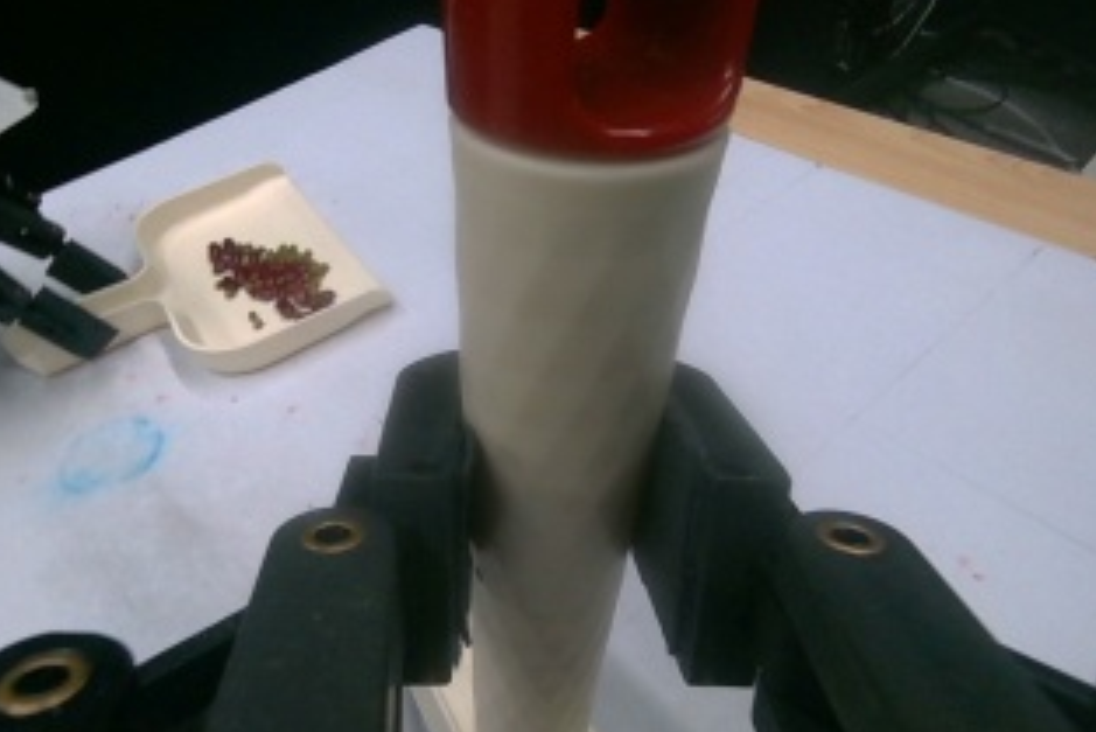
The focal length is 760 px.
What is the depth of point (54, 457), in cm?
35.3
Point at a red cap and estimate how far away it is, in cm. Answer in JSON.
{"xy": [625, 89], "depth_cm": 6.5}
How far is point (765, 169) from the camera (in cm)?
42.7
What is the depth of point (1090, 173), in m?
1.37
